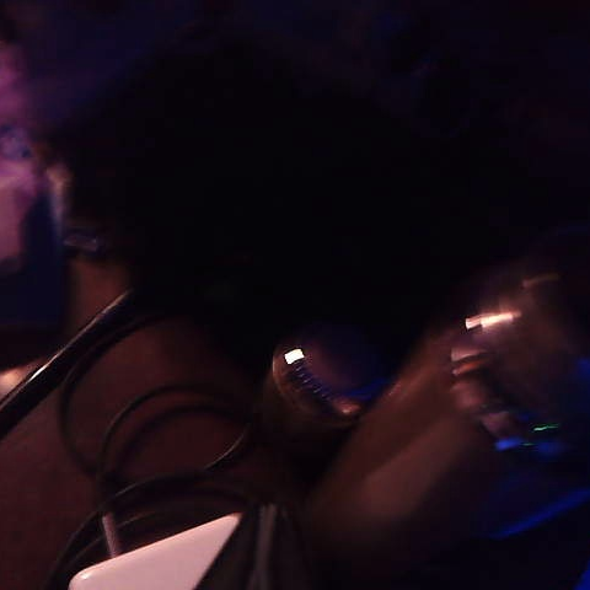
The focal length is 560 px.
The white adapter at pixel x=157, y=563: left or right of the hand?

left

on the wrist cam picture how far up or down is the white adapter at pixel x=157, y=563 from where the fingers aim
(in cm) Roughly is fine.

down: 15

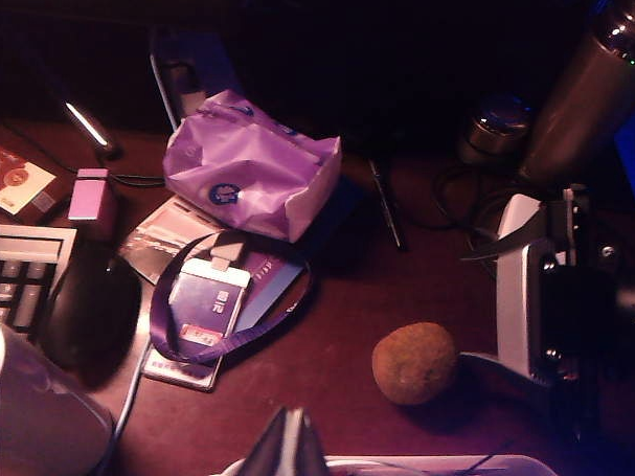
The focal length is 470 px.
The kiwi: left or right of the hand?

right

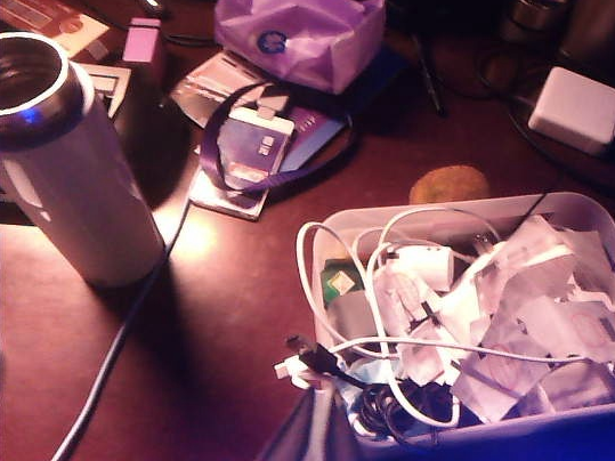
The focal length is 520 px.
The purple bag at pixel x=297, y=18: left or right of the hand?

left

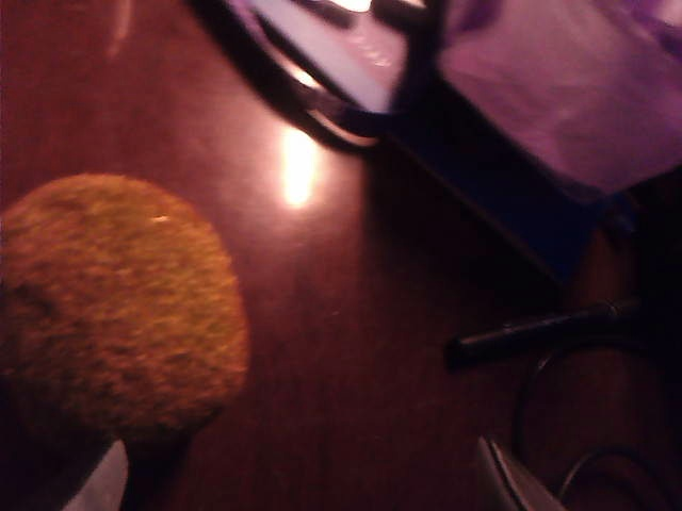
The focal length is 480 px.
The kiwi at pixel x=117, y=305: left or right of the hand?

left

